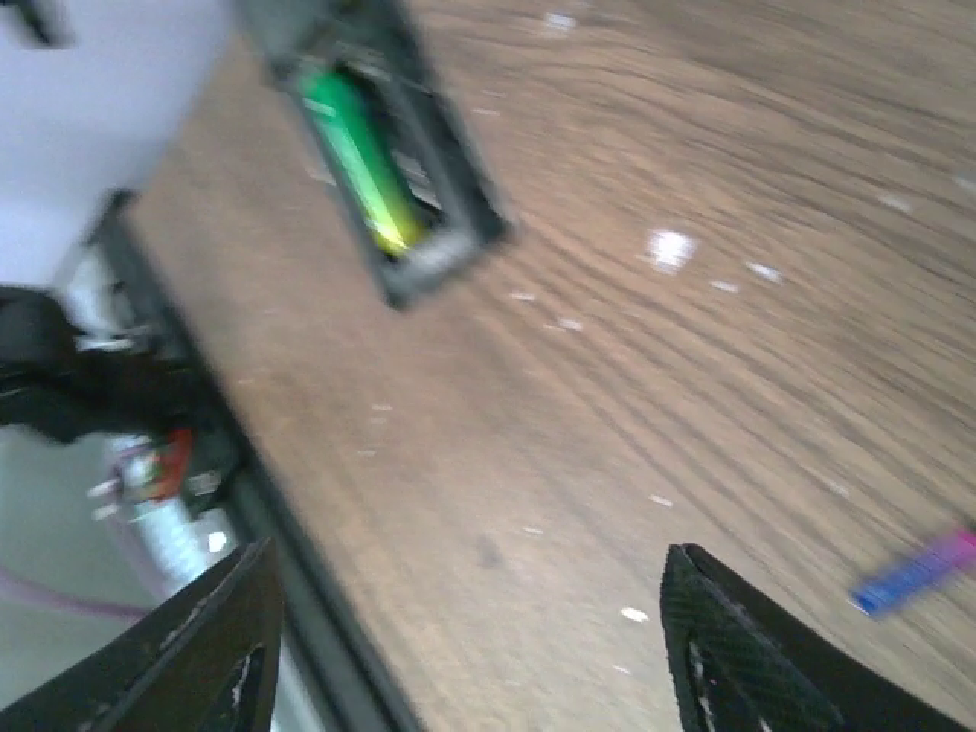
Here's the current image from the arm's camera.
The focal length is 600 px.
**First claim: the blue-purple battery @ x=950, y=552 is closer to the camera than the green battery @ x=333, y=99. Second claim: the green battery @ x=333, y=99 is closer to the camera than the blue-purple battery @ x=950, y=552. Which should be rejected, the first claim or the second claim?**
the first claim

**Which way should the green battery @ x=333, y=99 be pushed to move it toward the middle of the photo, left or right?**
right

**Pushing the blue-purple battery @ x=950, y=552 in a straight line until it touches the green battery @ x=333, y=99: which way does the blue-purple battery @ x=950, y=552 travel in the camera's view, left or right?**
left

